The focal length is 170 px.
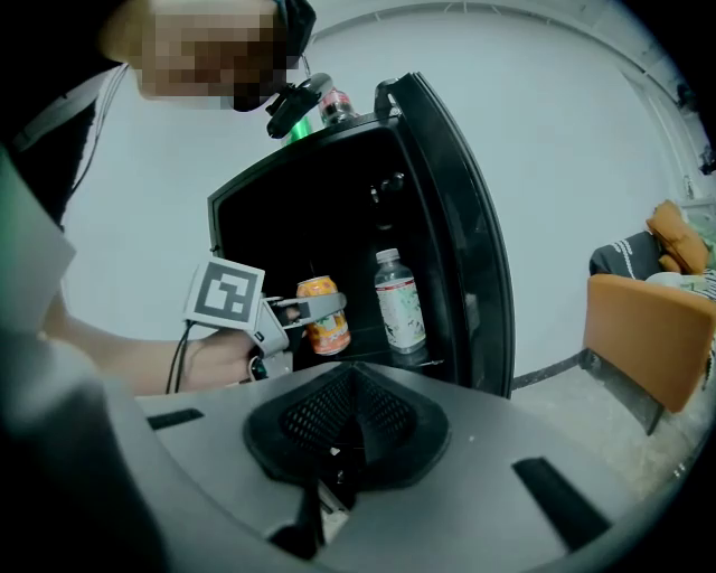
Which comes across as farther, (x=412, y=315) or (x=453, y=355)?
(x=412, y=315)

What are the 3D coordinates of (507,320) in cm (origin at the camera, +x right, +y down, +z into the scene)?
(13.7, 3.5, 12.2)

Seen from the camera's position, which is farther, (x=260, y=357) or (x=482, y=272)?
(x=260, y=357)

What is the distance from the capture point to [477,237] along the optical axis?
128mm

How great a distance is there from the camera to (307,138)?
0.639 ft

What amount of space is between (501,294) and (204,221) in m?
1.12

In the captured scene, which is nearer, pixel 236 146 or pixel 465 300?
pixel 465 300

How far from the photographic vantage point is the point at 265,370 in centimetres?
15.7

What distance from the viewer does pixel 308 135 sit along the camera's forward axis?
19.4cm

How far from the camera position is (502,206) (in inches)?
20.88

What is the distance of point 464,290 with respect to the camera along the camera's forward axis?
148 mm

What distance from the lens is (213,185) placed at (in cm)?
78.2

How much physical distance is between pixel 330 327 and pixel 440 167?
9.11 inches

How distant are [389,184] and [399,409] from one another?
0.824ft

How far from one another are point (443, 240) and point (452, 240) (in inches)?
0.72

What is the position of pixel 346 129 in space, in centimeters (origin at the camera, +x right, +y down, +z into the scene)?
(-1.4, -21.0, 18.4)

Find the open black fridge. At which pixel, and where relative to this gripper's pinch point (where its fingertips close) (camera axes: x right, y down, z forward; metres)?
(442, 202), offset (0.089, -0.130, 0.037)

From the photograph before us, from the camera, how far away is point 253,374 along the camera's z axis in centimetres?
15.4
